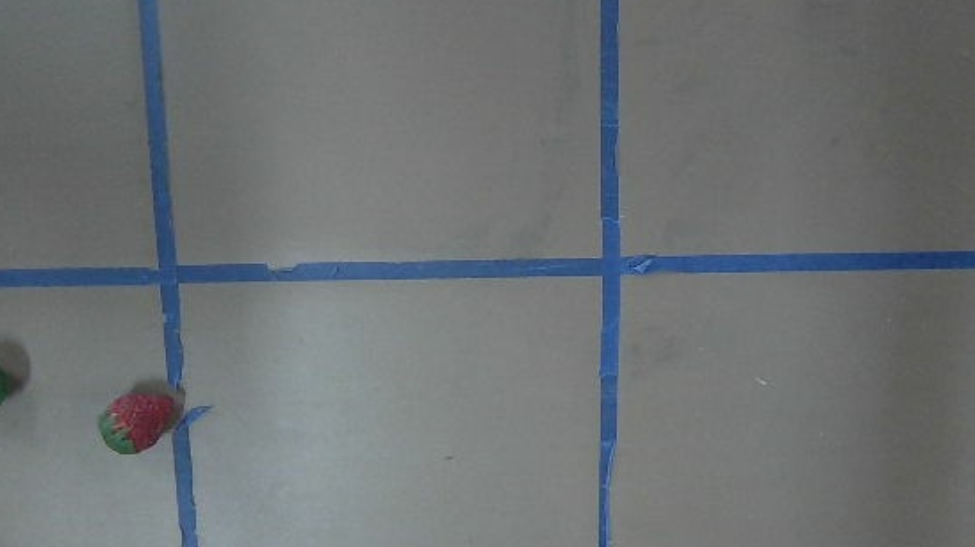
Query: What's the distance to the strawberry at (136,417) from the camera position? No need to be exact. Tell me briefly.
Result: The distance from the camera to the strawberry at (136,417) is 0.44 m.
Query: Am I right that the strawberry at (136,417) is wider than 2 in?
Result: No
